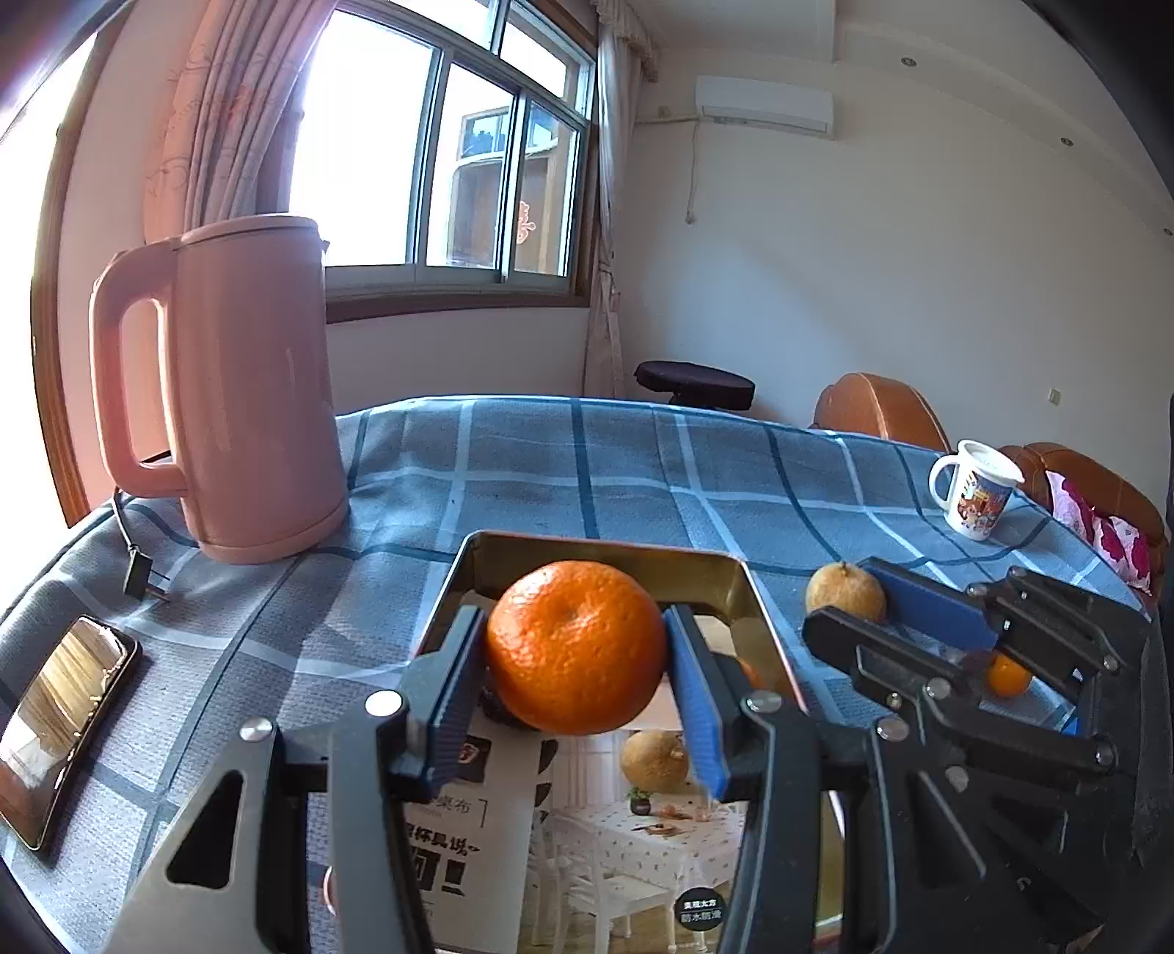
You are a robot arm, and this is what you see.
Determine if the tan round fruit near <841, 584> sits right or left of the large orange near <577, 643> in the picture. right
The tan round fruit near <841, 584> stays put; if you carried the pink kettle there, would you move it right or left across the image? right
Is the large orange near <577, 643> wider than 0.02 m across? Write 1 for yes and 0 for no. 1
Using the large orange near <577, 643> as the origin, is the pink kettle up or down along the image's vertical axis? up
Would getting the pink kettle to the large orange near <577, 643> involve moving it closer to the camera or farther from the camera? closer
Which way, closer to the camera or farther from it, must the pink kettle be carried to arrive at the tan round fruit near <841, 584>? closer
